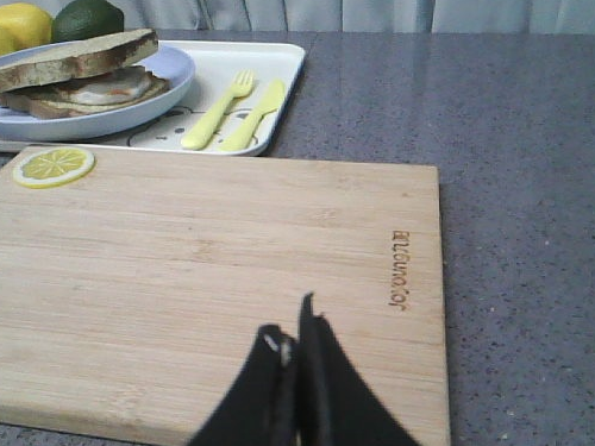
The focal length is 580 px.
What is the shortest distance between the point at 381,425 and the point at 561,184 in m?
0.406

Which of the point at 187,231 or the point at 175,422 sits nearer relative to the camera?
the point at 175,422

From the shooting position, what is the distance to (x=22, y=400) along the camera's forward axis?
273mm

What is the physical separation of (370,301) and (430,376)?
0.054 meters

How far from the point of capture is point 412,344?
0.292 meters

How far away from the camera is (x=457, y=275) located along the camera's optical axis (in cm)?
35.8

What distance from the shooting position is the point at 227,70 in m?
0.636

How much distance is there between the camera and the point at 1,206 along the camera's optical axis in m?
0.403

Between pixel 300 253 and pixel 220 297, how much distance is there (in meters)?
0.057

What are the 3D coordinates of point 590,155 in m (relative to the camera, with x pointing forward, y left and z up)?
(0.471, -0.232, 0.054)

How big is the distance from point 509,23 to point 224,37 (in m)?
0.351

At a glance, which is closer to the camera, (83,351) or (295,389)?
(295,389)

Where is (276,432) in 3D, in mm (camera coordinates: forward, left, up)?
(77, 3, -27)

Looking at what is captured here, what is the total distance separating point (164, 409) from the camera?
0.267 meters

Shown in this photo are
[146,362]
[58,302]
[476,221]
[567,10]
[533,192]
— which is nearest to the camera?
[146,362]

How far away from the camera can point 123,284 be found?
0.335 meters

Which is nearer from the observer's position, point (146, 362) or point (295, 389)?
point (295, 389)

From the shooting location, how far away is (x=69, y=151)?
459 mm

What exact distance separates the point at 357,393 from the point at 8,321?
28.1cm

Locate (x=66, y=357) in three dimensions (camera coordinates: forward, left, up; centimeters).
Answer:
(29.3, 11.5, -6.7)

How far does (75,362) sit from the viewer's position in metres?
0.291

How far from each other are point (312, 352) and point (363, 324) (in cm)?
21.1

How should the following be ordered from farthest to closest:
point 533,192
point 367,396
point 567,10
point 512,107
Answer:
point 567,10
point 512,107
point 533,192
point 367,396
